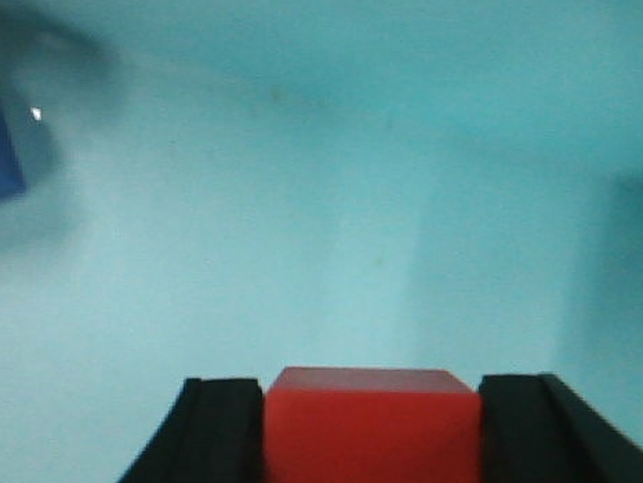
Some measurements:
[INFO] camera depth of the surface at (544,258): 19.9 cm
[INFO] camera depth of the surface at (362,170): 20.3 cm
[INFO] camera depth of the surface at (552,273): 19.9 cm
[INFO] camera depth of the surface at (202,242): 20.0 cm
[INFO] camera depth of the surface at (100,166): 20.3 cm
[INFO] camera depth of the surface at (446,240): 20.0 cm
